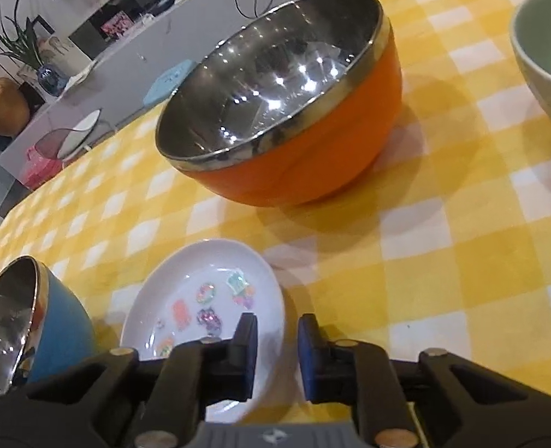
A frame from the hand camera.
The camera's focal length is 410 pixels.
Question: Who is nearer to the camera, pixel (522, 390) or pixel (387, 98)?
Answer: Pixel (522, 390).

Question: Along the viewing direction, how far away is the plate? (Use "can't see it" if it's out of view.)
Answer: 18.9 cm.

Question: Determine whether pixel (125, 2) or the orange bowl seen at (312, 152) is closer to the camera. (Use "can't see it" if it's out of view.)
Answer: The orange bowl seen at (312, 152).

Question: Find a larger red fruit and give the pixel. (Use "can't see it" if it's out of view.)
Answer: can't see it

